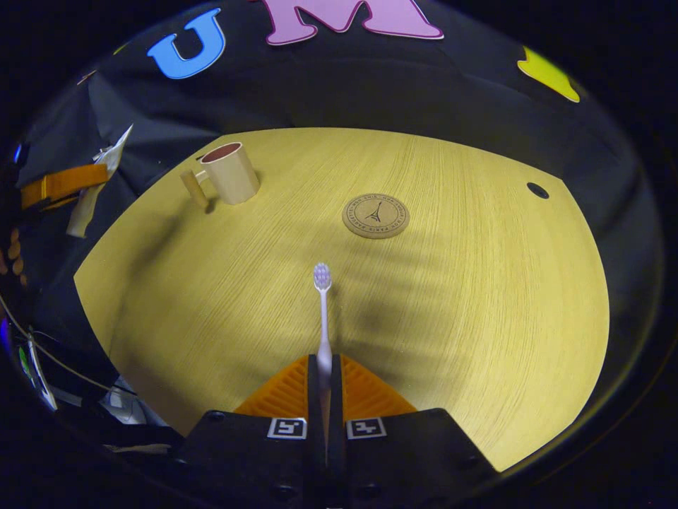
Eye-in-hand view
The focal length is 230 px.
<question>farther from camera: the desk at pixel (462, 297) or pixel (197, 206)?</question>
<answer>That's pixel (197, 206).</answer>
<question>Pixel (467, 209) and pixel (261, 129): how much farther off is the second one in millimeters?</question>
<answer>About 282 millimetres.</answer>
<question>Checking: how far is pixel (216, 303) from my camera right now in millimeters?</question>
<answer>The depth is 244 millimetres.</answer>
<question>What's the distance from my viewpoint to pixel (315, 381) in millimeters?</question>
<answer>It's about 100 millimetres away.</answer>
